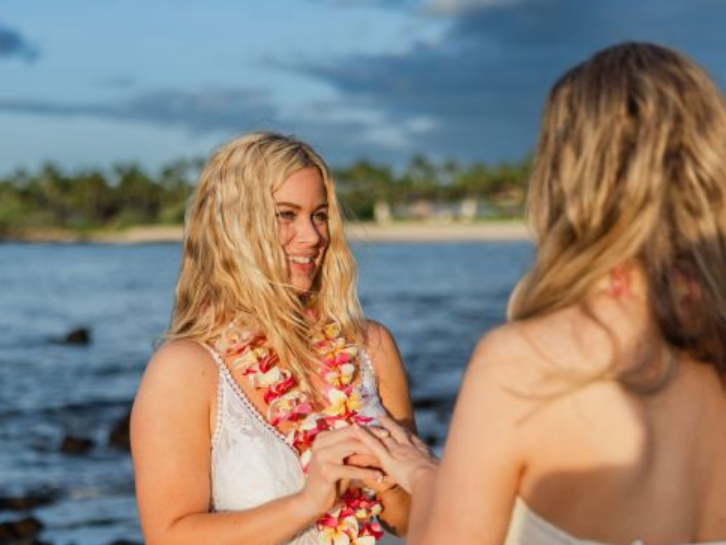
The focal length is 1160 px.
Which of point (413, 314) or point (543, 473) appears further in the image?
point (413, 314)

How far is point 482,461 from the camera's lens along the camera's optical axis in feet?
6.60

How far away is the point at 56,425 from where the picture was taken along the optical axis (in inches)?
726

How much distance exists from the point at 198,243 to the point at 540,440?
1615 mm

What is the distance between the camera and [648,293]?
202 cm

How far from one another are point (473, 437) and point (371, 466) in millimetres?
854

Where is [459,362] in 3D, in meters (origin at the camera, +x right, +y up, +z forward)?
(2.06, -1.92, 24.67)

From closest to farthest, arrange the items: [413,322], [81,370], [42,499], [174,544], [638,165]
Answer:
[638,165] → [174,544] → [42,499] → [81,370] → [413,322]

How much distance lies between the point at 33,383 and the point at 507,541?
23390 mm

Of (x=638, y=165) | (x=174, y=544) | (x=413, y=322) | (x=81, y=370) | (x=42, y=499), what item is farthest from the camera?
(x=413, y=322)

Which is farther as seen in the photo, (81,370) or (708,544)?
(81,370)

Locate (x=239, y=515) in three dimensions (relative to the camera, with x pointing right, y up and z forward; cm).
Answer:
(-32, -63, 300)

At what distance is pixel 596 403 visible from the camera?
2023 mm

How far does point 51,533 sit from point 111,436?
5.24 m

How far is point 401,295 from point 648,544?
46227 millimetres

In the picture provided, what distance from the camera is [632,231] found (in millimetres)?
1965

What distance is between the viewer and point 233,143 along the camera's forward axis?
3.37 meters

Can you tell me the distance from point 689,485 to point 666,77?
730 mm

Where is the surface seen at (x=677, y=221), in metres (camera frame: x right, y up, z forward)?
(0.54, 0.09, 2.00)

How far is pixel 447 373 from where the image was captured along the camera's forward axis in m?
22.9

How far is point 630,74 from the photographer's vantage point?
2015mm

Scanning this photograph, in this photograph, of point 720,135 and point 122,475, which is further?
point 122,475

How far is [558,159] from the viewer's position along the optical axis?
6.68 feet
